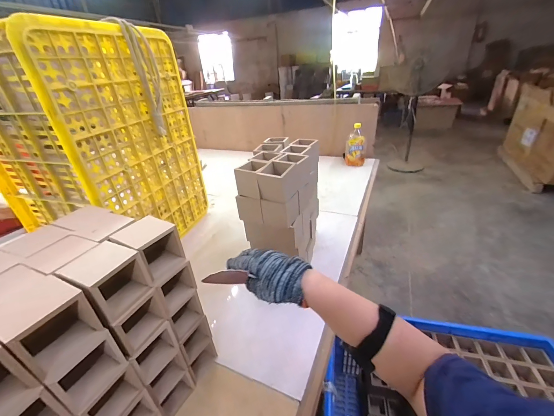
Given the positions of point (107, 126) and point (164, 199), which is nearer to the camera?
point (107, 126)

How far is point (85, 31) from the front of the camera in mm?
497

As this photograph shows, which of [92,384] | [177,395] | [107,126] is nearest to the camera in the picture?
[92,384]

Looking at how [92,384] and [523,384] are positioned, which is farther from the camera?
[523,384]

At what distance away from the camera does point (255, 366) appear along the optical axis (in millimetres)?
484

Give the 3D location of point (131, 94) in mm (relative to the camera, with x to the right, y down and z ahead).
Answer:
(-356, -277, 611)

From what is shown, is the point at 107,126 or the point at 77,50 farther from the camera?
the point at 107,126

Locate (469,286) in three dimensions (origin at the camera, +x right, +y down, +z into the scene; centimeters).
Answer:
(105.0, 42.9, 136.4)

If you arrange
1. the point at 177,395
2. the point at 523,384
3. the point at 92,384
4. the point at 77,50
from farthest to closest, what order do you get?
the point at 523,384 → the point at 77,50 → the point at 177,395 → the point at 92,384

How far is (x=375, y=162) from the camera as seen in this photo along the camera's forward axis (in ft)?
4.127

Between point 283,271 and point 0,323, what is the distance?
0.914 feet

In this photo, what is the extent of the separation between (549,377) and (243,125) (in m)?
1.776

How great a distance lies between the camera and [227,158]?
1516mm

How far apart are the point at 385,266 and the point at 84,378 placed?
152.7 centimetres

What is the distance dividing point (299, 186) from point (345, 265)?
10.93 inches

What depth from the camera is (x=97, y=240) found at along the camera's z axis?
330 millimetres

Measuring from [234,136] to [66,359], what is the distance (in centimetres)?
160.3

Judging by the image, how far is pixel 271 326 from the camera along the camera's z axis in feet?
1.768

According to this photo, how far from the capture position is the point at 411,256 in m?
1.684

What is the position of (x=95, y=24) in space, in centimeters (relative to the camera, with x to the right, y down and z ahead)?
(-37.8, -38.2, 52.2)

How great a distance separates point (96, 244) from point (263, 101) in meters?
1.298

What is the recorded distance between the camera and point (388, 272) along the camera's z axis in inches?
58.07

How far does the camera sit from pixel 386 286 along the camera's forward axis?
54.45 inches
